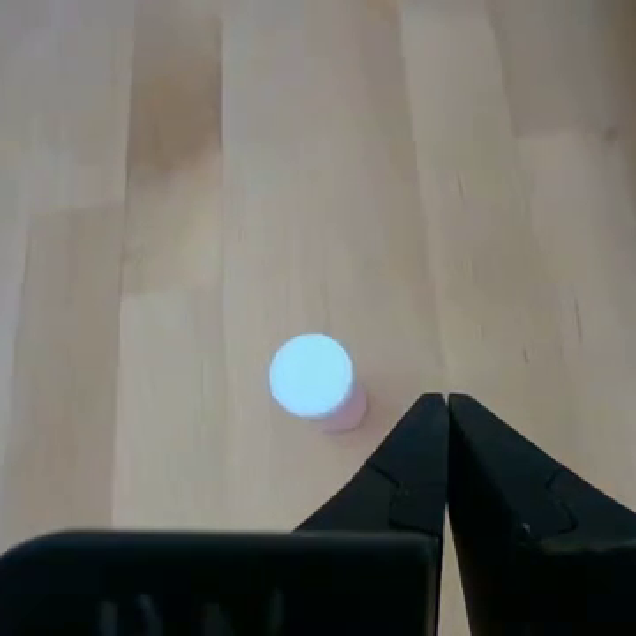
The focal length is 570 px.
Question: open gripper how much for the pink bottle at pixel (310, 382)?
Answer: 2.8 centimetres

